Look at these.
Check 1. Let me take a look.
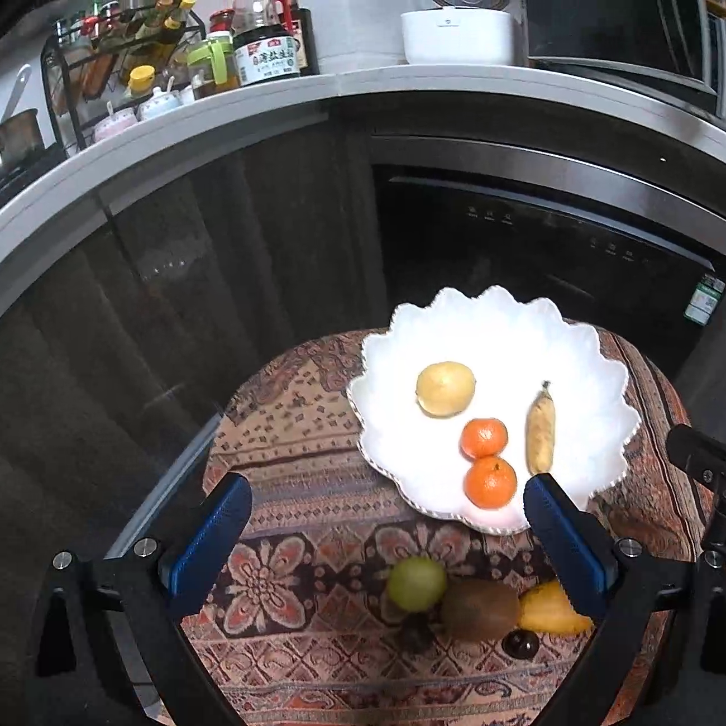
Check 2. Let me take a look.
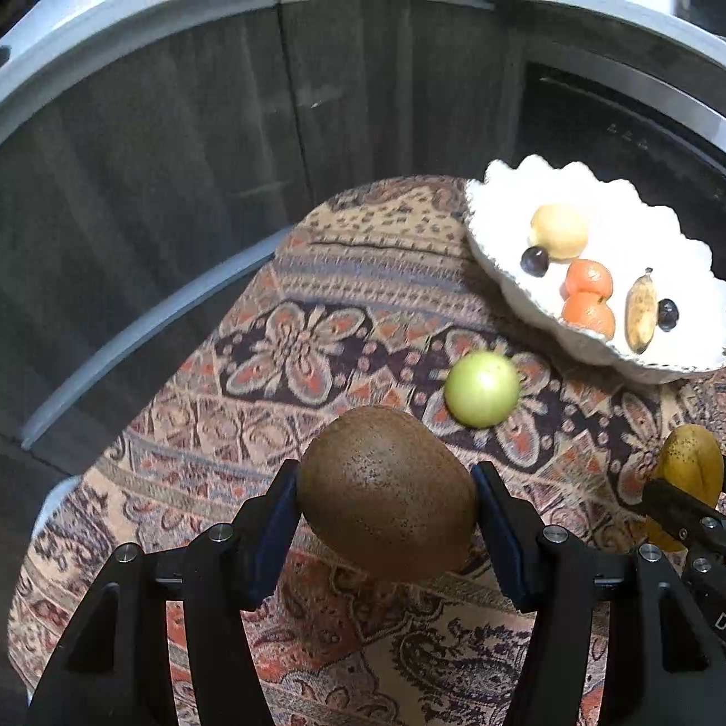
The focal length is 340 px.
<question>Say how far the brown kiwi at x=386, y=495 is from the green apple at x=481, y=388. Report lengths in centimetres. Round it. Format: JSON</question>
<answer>{"result_cm": 12}</answer>
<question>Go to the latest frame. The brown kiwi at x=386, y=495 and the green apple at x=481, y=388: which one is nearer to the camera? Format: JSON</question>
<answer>{"result": "brown kiwi"}</answer>
